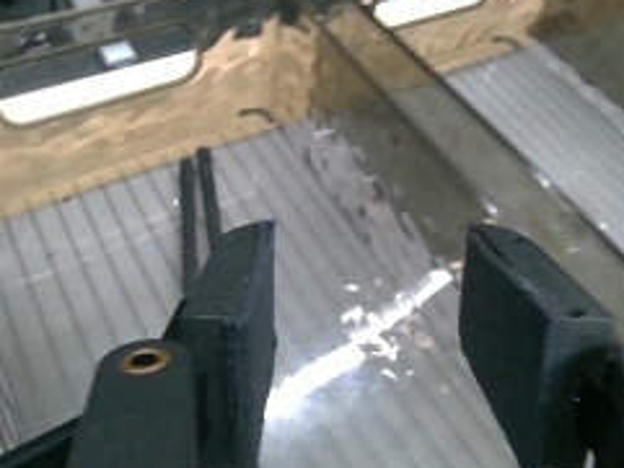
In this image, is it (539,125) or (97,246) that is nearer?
(97,246)

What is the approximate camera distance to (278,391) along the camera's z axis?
0.676ft

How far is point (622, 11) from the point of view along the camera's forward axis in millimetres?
291

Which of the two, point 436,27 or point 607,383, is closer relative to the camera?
point 607,383

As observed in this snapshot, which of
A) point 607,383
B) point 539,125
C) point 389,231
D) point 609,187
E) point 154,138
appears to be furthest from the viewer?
point 539,125

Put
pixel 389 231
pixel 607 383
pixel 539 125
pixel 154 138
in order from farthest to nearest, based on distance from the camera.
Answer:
pixel 539 125
pixel 154 138
pixel 389 231
pixel 607 383

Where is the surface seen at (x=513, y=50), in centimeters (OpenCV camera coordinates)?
(12.6, -11.4, 34.6)

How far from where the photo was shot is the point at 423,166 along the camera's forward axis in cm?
19.1

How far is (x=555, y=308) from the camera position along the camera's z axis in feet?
0.242

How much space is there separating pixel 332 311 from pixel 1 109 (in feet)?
0.493

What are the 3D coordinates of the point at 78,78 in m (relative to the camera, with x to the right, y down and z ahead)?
(-0.092, -0.062, 0.224)

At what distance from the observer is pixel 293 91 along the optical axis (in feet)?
0.845

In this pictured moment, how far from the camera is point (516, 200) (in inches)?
7.44

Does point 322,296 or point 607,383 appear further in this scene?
point 322,296

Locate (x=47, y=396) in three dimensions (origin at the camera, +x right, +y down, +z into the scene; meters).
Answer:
(-0.092, 0.057, 0.197)

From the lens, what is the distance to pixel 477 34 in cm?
33.3

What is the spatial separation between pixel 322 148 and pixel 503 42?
0.166 meters

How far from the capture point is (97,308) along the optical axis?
0.712 ft

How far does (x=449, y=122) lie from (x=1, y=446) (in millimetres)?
176

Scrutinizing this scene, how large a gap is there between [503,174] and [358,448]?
10.8 centimetres

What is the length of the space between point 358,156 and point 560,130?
144mm

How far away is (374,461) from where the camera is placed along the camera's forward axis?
0.640 ft

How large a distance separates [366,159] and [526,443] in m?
0.156
